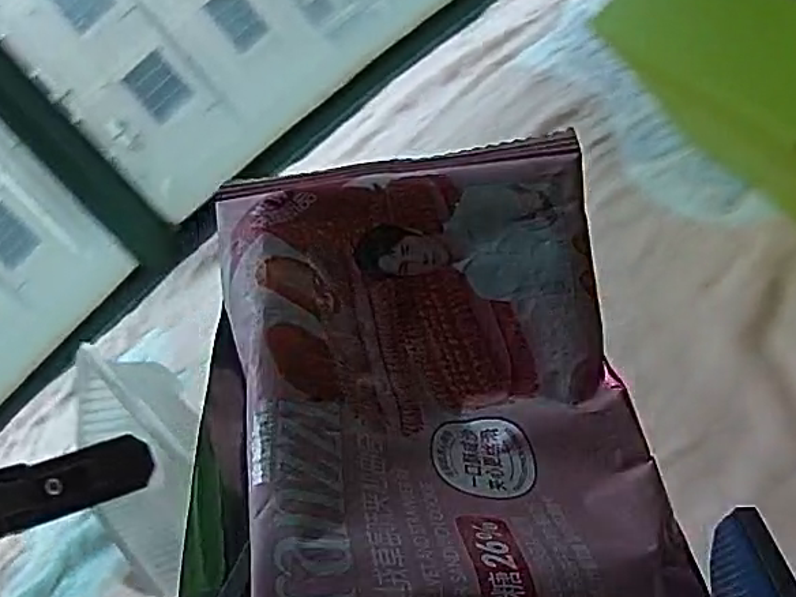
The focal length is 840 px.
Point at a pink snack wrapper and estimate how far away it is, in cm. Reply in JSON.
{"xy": [451, 425], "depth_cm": 10.4}
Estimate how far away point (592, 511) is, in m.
0.099
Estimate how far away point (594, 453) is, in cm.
10.5
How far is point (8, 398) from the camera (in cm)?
88.5
